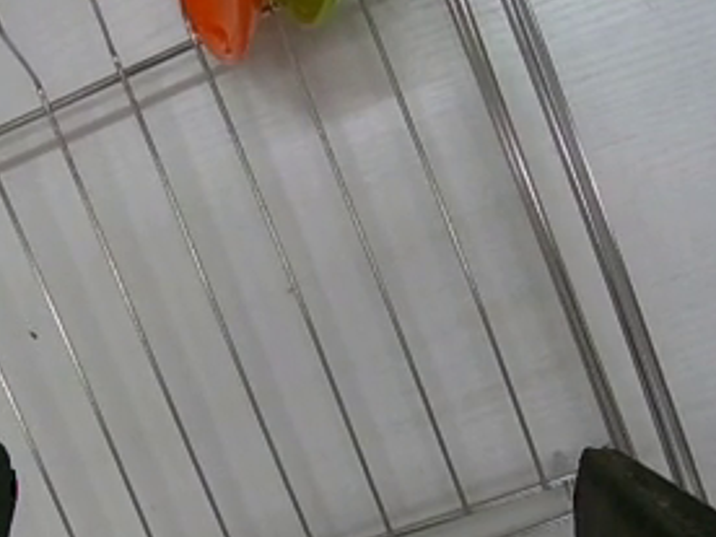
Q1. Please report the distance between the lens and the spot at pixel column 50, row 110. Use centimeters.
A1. 37.5

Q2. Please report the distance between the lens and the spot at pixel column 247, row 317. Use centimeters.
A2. 39.6

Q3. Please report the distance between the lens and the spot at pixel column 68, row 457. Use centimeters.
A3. 40.9

